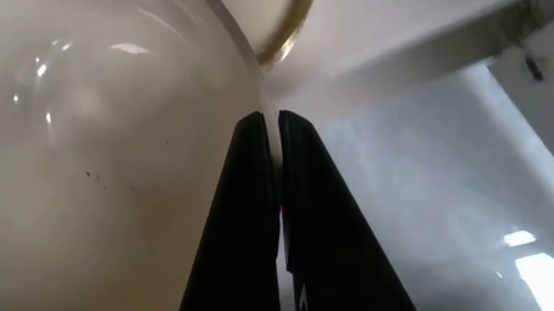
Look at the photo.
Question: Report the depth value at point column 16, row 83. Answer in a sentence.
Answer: Point column 16, row 83 sits about 156 mm away.

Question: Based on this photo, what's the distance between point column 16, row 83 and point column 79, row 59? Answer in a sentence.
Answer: They're about 28 mm apart.

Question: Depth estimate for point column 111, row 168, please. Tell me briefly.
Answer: Depth: 169 mm.

